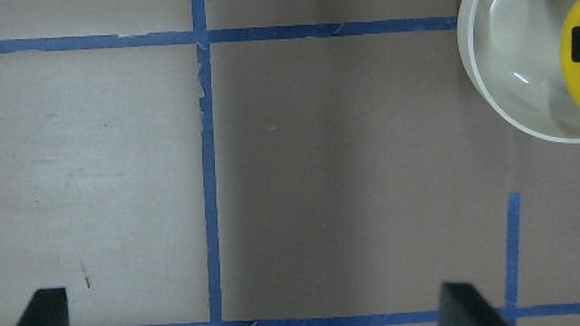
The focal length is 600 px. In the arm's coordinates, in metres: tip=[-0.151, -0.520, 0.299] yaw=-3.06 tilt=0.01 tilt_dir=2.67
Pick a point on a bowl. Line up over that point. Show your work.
Bowl: pixel (514, 47)
Spot straight below the gripper: (219, 108)
Gap right in the image ≈ 0.225 m
Gap up in the image ≈ 0.042 m
Image right, in the arm's axes = (cos(yaw), sin(yaw)) = (cos(-3.06), sin(-3.06)) = (-0.997, -0.082)
Image up, in the arm's axes = (-sin(yaw), cos(yaw)) = (0.082, -0.997)
Move = gap right × image right + gap up × image up = 0.225 × (-0.997, -0.082) + 0.042 × (0.082, -0.997) = (-0.221, -0.060) m
Goal = tip + move = (-0.151, -0.520) + (-0.221, -0.060) = (-0.372, -0.580) m
Distance to move = √((-0.221)² + (-0.060)²) = 0.229 m
Lined up before the move (within 0.02 m)? 0.229 ≥ 0.02, so no
